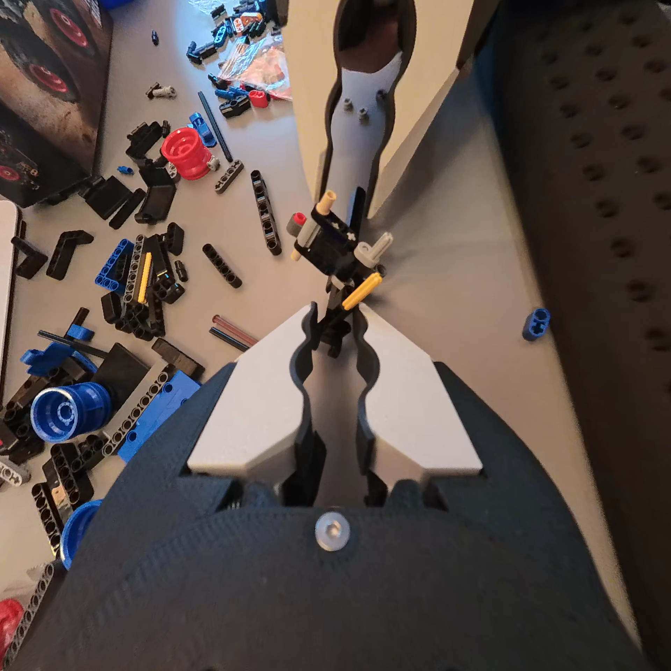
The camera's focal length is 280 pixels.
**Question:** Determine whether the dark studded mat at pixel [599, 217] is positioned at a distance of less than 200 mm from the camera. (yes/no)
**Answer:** Yes.

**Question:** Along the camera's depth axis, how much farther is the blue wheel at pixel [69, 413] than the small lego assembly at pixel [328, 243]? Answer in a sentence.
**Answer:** The blue wheel at pixel [69, 413] is farther from the camera than the small lego assembly at pixel [328, 243] by 42 mm.

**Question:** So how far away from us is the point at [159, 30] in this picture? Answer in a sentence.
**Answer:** The range from the camera to the point at [159, 30] is 305 mm.

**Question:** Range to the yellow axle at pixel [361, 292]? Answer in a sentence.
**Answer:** From the lens, the yellow axle at pixel [361, 292] is about 115 mm away.

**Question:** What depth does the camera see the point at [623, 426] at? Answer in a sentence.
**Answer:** As far as I can tell, the point at [623, 426] is 112 mm from the camera.

